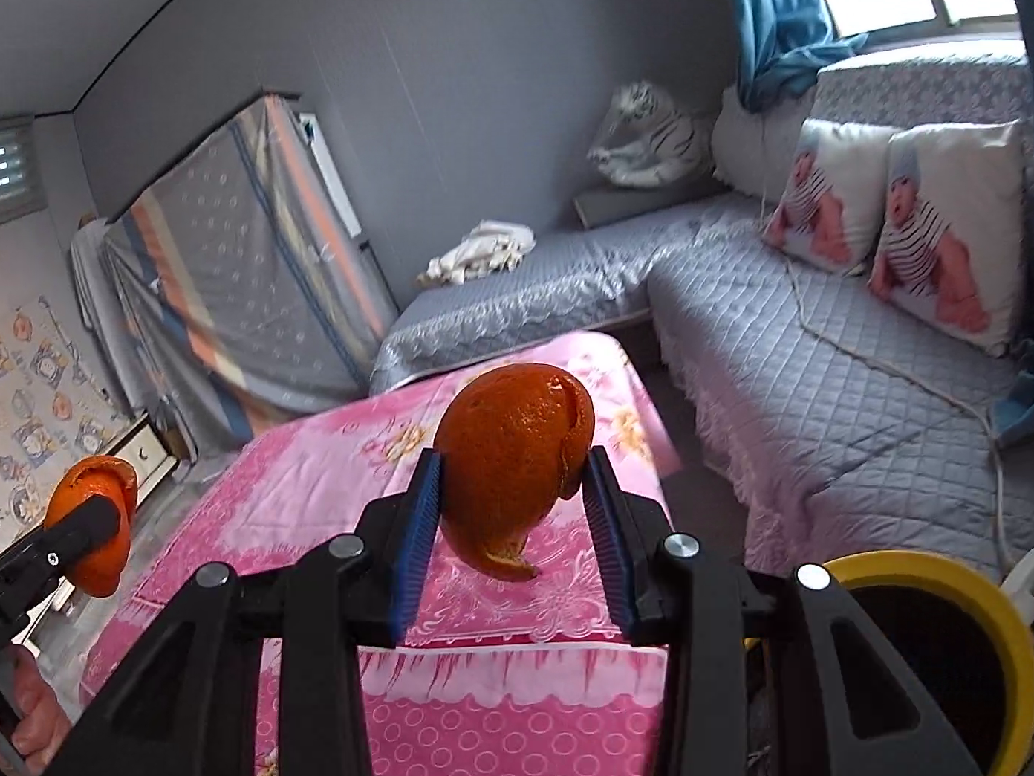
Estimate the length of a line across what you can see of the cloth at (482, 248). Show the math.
True span ≈ 46.9 cm
Endpoints: (429, 264), (532, 234)
Span in pixels = √((532 - 429)² + (264 - 234)²) = 107 px
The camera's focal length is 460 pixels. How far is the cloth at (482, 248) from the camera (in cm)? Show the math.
Depth = focal length × true span / span in pixels = 460 × 46.9 / 107 = 201.6 cm
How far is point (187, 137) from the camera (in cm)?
210.5
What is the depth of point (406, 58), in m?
1.99
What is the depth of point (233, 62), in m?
1.95
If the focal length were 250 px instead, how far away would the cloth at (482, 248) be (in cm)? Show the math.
Depth = focal length × true span / span in pixels = 250 × 46.9 / 107 = 109.6 cm
